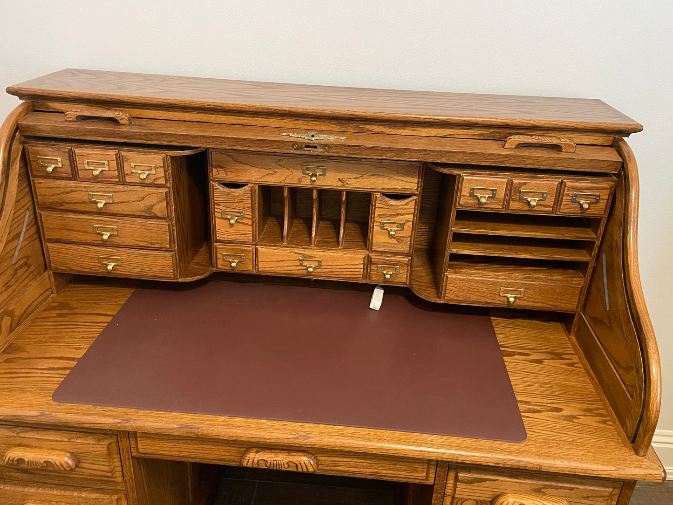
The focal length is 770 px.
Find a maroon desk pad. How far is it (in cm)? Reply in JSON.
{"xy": [302, 358], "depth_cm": 161.0}
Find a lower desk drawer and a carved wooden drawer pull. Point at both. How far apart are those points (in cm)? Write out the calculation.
Lower desk drawer: pixel (284, 457), depth ≈ 146.6 cm
Carved wooden drawer pull: pixel (279, 459), depth ≈ 146.6 cm
Gap in the image plane ≈ 1.1 cm
Depth gap = 146.6 − 146.6 = 0.0 cm
Distance = √(gap in the image plane² + depth gap²) = √(1.1² + 0.0²) = 1.1 cm
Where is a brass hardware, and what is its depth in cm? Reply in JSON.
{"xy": [312, 136], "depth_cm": 158.8}
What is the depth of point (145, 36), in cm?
184.7
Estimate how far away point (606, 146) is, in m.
1.60
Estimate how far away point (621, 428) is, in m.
1.47
